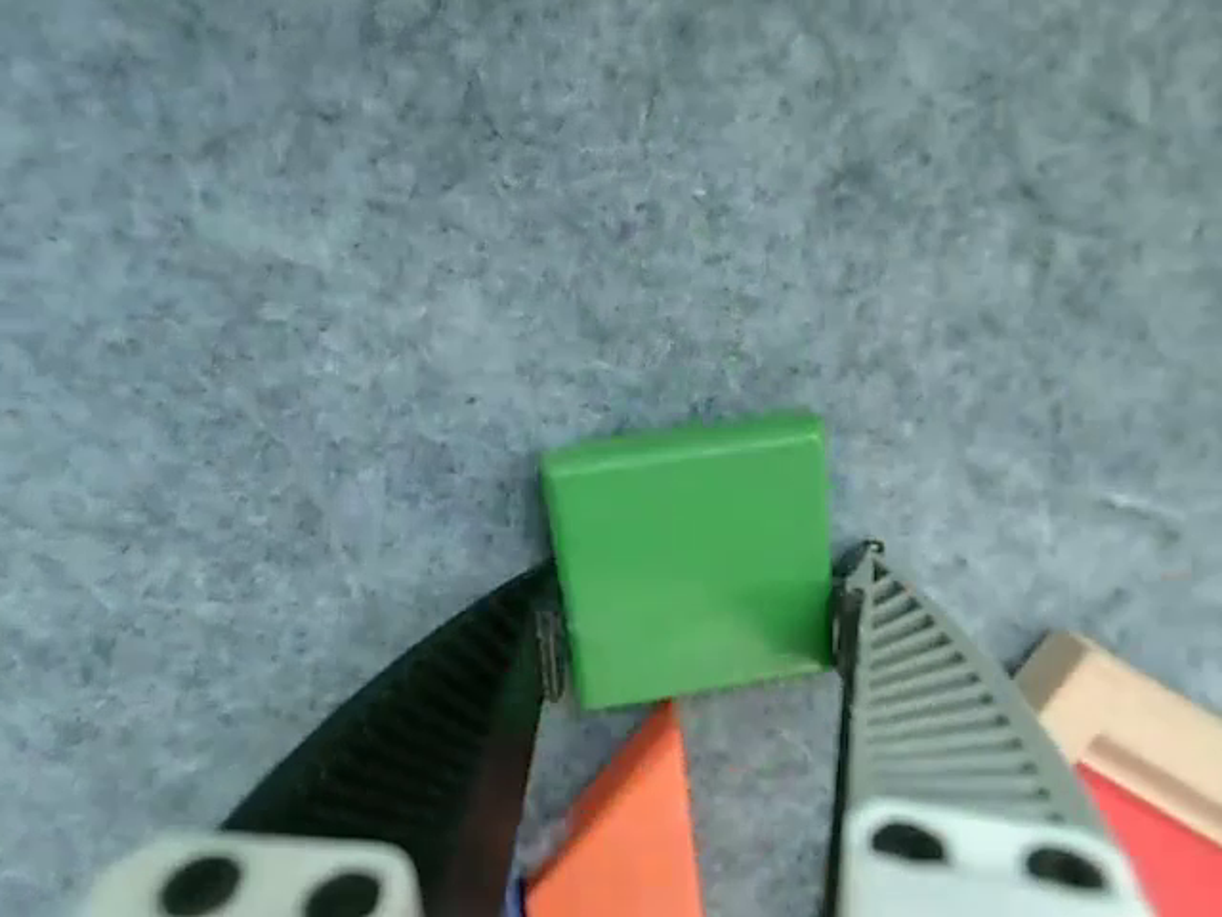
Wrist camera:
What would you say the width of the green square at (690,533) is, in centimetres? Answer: 3.4 cm or so.
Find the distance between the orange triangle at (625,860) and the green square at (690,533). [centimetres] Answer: About 4.9 cm, straight-line.
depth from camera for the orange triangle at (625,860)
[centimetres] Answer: 12.1 cm.
